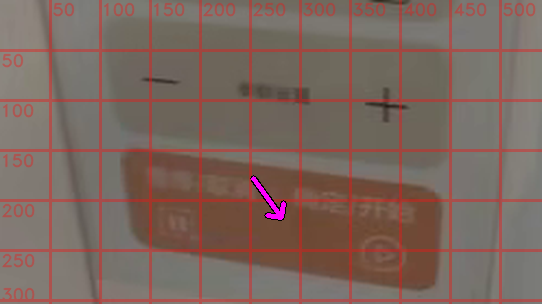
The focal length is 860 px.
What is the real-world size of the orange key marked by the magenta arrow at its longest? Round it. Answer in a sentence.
The object referred to as the orange key marked by the magenta arrow is roughly 6 cm long.

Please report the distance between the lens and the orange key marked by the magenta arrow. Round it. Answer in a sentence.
The estimated depth of the orange key marked by the magenta arrow from the camera is 16 cm.

